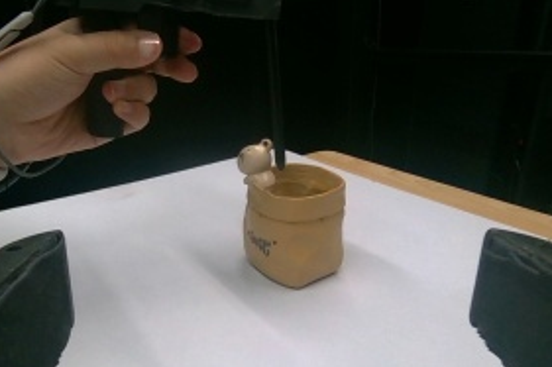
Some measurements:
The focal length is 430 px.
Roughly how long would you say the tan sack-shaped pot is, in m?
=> 0.106 m, roughly.
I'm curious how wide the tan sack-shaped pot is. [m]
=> Something like 0.075 m.
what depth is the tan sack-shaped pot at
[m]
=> 0.305 m or so.
